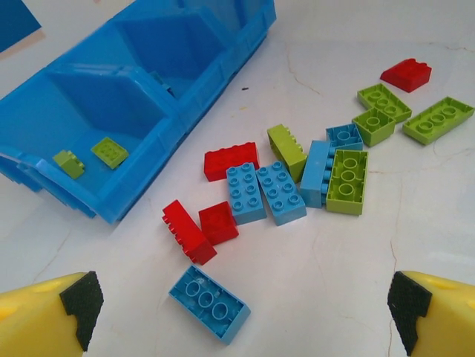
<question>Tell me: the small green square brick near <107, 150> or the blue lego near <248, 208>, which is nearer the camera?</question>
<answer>the blue lego</answer>
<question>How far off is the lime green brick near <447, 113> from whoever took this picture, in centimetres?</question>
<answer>31.2 centimetres</answer>
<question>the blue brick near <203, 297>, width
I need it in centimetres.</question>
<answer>3.1 centimetres</answer>
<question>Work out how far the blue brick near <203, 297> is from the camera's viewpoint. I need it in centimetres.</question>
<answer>24.0 centimetres</answer>
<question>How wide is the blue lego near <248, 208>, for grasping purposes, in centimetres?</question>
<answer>3.0 centimetres</answer>
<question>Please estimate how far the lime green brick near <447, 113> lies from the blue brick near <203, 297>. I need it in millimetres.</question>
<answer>314 millimetres</answer>
